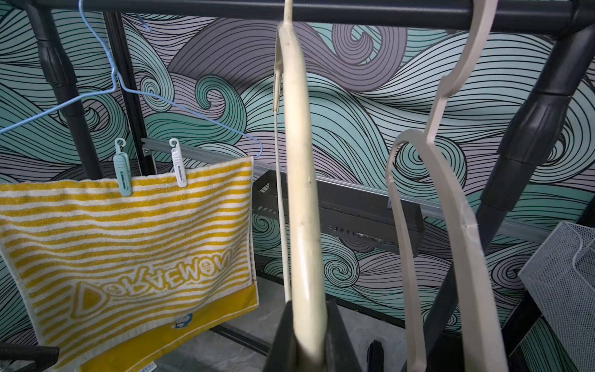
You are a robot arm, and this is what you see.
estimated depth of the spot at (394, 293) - 67.9 centimetres.
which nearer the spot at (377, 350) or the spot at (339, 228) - The spot at (339, 228).
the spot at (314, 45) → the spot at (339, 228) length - 39.3 centimetres.
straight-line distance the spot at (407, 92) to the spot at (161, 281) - 61.9 centimetres.
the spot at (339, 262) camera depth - 71.3 centimetres.
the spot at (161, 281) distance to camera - 44.1 centimetres.
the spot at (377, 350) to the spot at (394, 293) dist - 15.5 centimetres.
